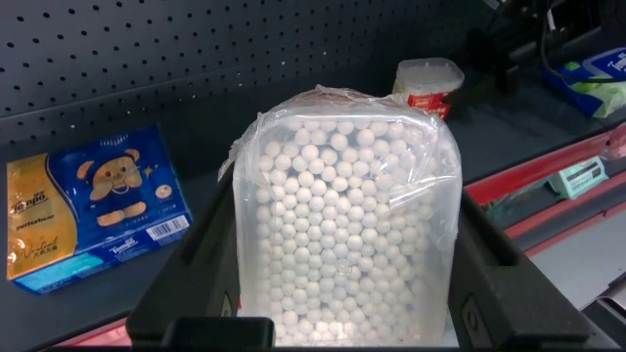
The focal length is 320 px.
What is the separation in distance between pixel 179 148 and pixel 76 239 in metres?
0.181

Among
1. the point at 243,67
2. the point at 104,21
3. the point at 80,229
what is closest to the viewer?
the point at 80,229

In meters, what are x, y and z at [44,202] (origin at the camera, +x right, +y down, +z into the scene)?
(-0.276, 0.021, 0.332)

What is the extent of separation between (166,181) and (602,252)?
5.914ft

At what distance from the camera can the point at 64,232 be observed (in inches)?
12.37

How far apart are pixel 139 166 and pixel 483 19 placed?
67.6 centimetres

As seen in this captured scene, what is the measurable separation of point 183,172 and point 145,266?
0.132 meters

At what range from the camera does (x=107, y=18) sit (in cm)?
38.8

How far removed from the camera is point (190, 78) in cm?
48.7

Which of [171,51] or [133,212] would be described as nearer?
[133,212]

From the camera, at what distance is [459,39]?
25.57 inches

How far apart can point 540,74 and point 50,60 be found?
31.05 inches

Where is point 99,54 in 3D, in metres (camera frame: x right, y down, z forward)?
(-0.274, -0.165, 0.414)

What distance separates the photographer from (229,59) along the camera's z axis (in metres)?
0.487

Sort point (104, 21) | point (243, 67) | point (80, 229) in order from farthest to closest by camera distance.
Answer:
1. point (243, 67)
2. point (104, 21)
3. point (80, 229)

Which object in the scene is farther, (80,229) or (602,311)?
(602,311)

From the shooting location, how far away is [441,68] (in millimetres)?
466

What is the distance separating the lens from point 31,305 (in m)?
0.324

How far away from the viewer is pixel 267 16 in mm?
462

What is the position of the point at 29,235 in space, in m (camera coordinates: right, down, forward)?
(-0.273, 0.051, 0.312)

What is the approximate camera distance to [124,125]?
1.605 feet

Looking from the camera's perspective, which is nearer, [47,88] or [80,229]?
[80,229]

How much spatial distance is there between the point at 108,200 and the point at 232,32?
0.282 metres
